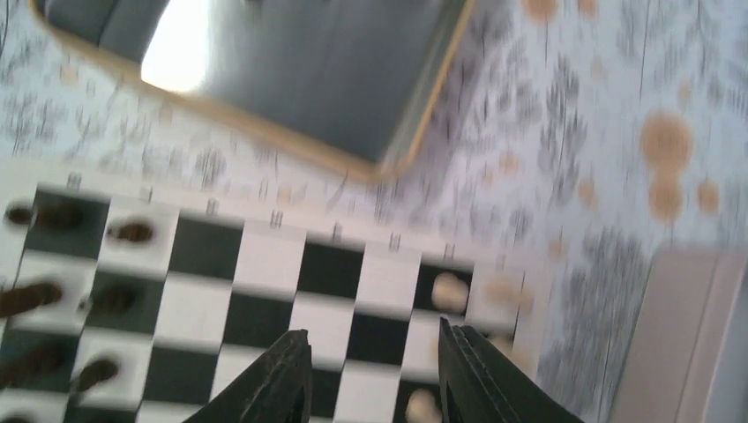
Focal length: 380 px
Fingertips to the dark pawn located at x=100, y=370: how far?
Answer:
roughly 0.196 m
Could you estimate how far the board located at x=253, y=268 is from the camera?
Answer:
roughly 0.225 m
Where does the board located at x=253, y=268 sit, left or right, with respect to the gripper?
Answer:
left
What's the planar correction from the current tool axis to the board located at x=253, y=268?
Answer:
left 0.078 m, down 0.054 m
